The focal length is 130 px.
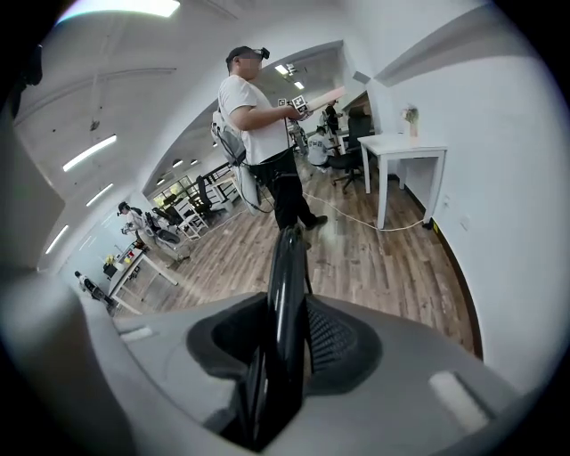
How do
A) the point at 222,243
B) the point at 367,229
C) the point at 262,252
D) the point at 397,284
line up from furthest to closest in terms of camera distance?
the point at 222,243
the point at 262,252
the point at 367,229
the point at 397,284

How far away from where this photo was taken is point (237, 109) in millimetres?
589

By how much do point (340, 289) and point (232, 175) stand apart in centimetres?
281.5

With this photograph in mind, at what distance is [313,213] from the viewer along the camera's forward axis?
188.3cm

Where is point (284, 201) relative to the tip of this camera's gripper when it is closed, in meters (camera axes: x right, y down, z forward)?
(-0.009, -0.266, 0.992)

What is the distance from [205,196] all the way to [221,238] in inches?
61.27

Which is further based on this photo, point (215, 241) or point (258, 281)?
point (215, 241)

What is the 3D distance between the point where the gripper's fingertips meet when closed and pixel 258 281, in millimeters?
1341

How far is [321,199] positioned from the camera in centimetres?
207.2

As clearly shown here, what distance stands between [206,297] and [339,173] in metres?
3.177

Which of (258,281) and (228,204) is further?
(228,204)

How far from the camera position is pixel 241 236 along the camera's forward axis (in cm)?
211.5

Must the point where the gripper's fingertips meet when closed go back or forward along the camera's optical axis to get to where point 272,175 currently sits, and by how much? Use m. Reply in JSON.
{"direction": "forward", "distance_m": 0.865}

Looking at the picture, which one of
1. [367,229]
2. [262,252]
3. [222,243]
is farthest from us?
[222,243]

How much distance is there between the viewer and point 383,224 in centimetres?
118.6

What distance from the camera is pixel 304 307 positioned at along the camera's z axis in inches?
3.76

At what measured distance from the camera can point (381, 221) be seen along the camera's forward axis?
3.829 feet

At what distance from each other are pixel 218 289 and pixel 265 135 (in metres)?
1.636

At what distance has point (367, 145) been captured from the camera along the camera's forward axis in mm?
1017

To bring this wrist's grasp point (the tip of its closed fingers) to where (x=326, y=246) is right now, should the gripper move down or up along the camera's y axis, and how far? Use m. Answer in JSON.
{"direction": "down", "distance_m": 0.142}

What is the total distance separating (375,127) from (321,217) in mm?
1814

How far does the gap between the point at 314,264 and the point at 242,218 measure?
73.35 inches

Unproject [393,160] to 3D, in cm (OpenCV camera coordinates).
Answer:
(166.4, -104.2, 164.3)

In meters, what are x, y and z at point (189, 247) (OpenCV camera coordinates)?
(-2.177, 0.442, 2.613)

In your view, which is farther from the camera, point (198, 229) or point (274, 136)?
point (198, 229)

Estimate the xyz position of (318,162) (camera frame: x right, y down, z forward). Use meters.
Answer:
(0.684, -1.393, 2.677)

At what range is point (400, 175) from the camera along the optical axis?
5.078ft
